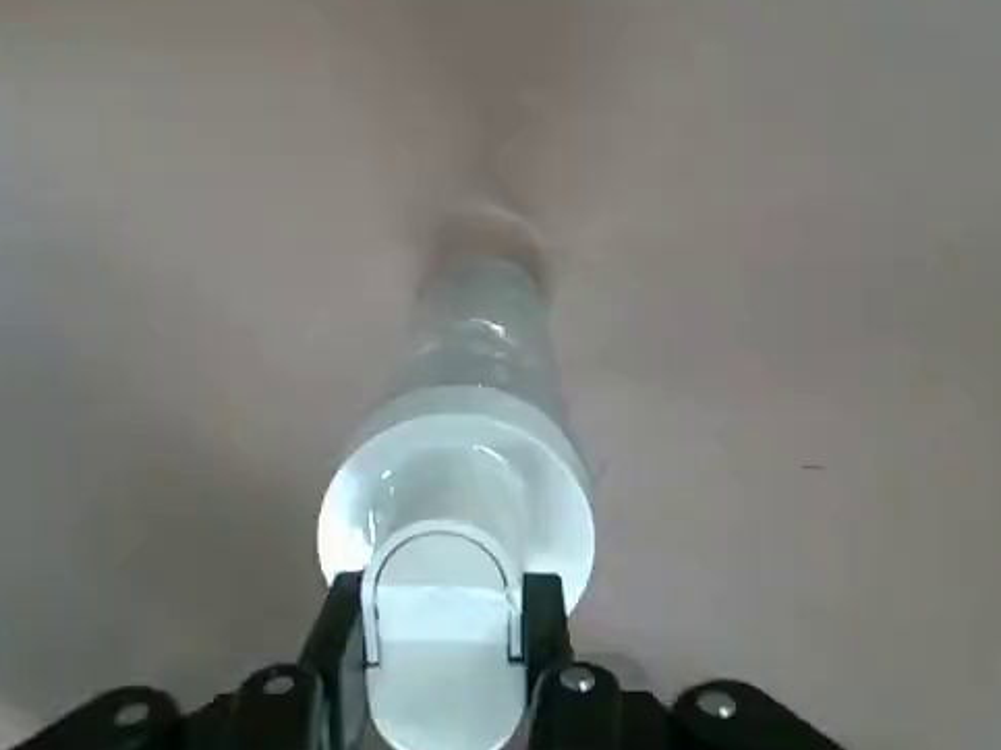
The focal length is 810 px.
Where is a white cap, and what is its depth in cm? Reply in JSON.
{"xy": [456, 498], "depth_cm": 15.0}
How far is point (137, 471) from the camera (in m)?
0.419
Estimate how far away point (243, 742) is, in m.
0.095
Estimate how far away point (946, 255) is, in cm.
37.7
